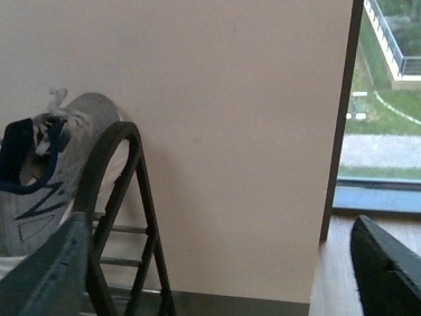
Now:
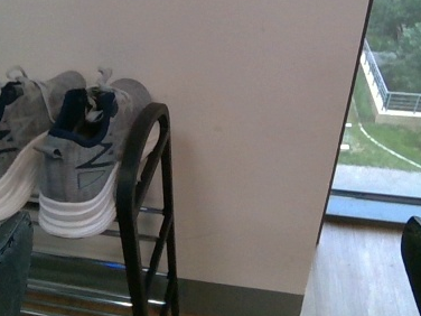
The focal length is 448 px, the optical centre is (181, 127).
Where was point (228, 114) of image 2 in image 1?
[208, 125]
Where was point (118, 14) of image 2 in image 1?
[72, 23]
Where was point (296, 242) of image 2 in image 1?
[296, 252]
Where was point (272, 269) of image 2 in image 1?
[273, 280]
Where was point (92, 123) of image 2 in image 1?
[43, 157]
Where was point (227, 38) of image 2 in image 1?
[197, 42]
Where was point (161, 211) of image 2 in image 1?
[145, 230]
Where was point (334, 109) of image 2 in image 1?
[324, 110]
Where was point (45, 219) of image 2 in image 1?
out of view
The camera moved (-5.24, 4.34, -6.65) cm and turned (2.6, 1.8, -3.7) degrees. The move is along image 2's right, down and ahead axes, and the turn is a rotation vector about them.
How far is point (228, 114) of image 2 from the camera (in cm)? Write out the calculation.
Match in image 1: (208, 125)
Lens distortion: small
With the camera's turn undone = (208, 125) rotated by (-2.6, -1.8, 3.7) degrees = (193, 147)
Shift in x = 193 - 228 = -35 px
Pixels from centre = 193 - 181 = 12 px
Depth = (focal length × move right - pixels from centre × move ahead) / shift = (448 × (-5.24) - 12 × (-6.65)) / (-35) = (-2347.52 - (-79.8)) / (-35) = -2267.72 / (-35) = 64.8 cm
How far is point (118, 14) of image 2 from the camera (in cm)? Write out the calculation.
Match in image 1: (72, 23)
Lens distortion: small
With the camera's turn undone = (72, 23) rotated by (-2.6, -1.8, 3.7) degrees = (64, 36)
Shift in x = 64 - 118 = -54 px
Pixels from centre = 64 - 181 = -117 px
Depth = (focal length × move right - pixels from centre × move ahead) / shift = (448 × (-5.24) - (-117) × (-6.65)) / (-54) = (-2347.52 - 778.05) / (-54) = -3125.57 / (-54) = 57.9 cm
